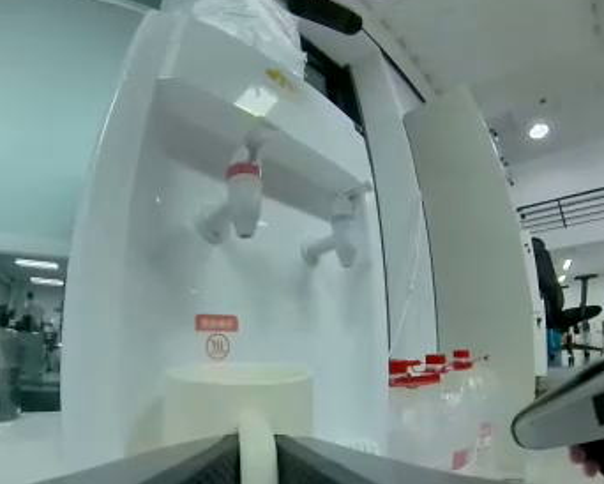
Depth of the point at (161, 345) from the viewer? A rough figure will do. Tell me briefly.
Somewhere near 14 cm.
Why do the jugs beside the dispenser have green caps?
The caps on those jugs are red, not green.
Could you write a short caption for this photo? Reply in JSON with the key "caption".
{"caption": "A gripper holds a pale mug by its handle at a white water dispenser"}
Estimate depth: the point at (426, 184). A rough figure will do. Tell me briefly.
Roughly 142 cm.
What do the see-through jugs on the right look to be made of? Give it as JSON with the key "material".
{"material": "plastic"}
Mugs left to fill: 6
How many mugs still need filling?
There are 6 mugs left to fill.
